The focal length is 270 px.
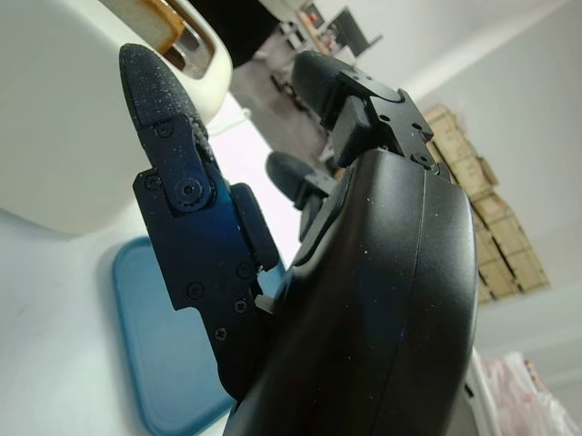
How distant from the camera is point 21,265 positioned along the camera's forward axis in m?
0.17

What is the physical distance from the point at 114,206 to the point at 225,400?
0.18 m

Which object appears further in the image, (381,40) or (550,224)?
(381,40)

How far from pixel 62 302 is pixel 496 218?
404.9 centimetres

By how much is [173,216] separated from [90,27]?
10.1 cm

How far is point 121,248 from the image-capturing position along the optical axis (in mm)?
224

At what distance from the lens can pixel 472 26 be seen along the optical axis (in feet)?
11.24

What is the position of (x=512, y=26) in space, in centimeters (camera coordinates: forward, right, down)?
(326.4, 286.2, -231.0)

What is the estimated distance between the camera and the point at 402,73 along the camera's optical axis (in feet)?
12.39

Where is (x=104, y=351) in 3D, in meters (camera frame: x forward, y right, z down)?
(0.185, -0.121, 0.095)

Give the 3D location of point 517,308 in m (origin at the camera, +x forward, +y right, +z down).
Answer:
(3.163, 2.787, 1.121)

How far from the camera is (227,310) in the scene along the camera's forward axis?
7.0cm

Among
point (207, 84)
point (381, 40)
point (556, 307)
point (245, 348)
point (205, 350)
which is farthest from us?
point (381, 40)

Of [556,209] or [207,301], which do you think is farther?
[556,209]

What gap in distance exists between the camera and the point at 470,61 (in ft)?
11.38

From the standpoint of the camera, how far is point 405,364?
0.166ft

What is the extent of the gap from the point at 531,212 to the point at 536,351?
1643 millimetres

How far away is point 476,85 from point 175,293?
14.896 feet

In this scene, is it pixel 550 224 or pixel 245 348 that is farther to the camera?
pixel 550 224

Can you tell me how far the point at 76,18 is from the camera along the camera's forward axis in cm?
10.8

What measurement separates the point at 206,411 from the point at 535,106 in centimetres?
458.9

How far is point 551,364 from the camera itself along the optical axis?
3.02 metres

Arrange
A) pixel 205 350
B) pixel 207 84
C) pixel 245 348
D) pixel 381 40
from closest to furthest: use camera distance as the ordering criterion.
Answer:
pixel 245 348, pixel 207 84, pixel 205 350, pixel 381 40
